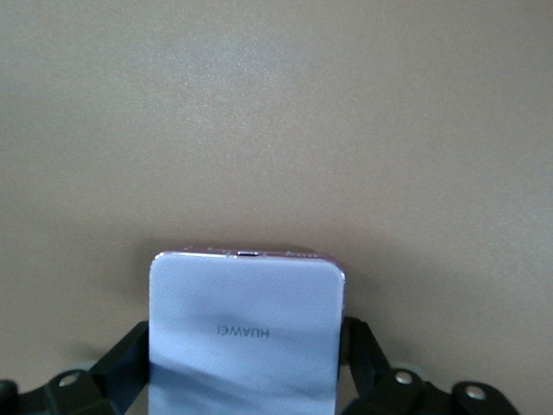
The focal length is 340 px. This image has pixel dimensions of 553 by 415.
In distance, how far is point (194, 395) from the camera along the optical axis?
0.415ft

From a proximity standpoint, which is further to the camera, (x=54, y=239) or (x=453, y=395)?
(x=54, y=239)

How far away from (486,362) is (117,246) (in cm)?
16.9

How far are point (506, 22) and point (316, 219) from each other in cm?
11.4

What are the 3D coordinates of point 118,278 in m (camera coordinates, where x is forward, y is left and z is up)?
(0.141, 0.068, -0.030)

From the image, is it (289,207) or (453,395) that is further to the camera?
(289,207)

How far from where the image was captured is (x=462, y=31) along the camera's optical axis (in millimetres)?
138

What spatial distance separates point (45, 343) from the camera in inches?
5.60

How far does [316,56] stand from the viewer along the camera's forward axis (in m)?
0.137

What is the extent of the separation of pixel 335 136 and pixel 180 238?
0.078 metres

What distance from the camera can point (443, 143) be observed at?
0.462ft

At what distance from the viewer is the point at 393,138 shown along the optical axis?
14.0 cm

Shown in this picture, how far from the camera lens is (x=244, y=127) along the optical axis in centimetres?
13.8

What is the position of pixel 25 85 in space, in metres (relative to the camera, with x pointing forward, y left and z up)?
(0.135, 0.104, 0.051)

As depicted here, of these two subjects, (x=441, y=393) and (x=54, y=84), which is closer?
(x=441, y=393)

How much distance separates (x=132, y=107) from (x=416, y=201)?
125mm

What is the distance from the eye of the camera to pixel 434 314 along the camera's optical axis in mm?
145
